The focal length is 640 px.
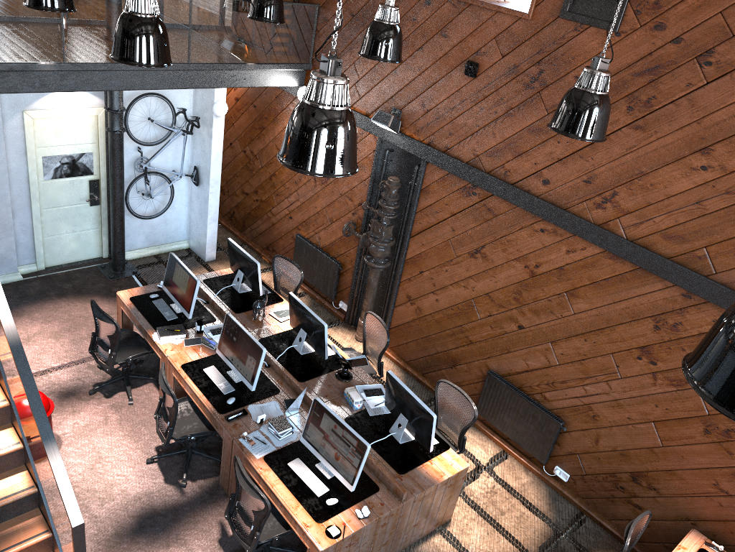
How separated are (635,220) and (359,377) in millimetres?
3156

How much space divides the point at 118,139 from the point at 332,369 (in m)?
4.18

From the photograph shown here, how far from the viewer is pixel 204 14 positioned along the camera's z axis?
7.18 metres

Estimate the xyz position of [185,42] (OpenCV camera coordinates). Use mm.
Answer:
(-2054, -2629, 7185)

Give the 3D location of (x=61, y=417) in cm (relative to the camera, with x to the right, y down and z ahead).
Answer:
(-317, 147, 659)

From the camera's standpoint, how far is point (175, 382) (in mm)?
6618

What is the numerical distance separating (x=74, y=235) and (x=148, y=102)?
216 cm

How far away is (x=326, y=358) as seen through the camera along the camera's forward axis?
6.86 metres

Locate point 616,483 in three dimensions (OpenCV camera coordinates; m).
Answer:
(2.50, 2.08, 6.40)

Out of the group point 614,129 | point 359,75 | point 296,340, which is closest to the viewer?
point 614,129

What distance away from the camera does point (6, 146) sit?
7.87 metres

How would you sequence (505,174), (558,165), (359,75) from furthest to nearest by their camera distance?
(359,75) > (505,174) > (558,165)

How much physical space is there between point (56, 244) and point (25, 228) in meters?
0.49

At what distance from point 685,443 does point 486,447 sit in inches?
87.3

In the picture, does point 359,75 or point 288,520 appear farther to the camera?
point 359,75

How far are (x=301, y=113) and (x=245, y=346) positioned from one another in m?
3.48

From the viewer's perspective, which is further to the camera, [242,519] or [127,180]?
[127,180]

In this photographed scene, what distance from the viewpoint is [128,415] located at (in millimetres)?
6782

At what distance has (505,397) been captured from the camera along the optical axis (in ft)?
23.3

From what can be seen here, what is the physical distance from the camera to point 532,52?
606 centimetres

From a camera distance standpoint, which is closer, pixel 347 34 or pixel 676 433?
pixel 676 433

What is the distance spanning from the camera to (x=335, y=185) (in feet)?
28.4

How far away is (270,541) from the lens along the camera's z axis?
524 cm
